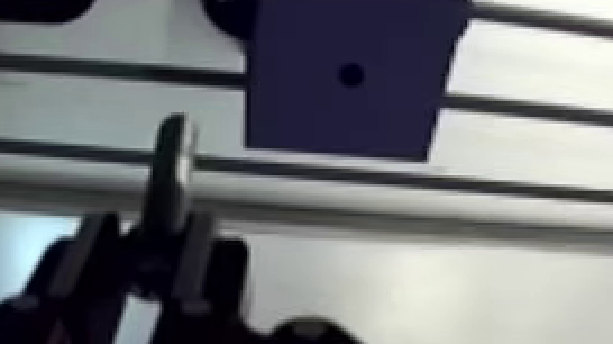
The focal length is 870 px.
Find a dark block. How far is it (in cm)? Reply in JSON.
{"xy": [364, 5], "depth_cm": 30.4}
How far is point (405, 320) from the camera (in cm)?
49.1
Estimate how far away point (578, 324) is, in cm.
49.7
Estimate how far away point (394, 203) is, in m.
0.45
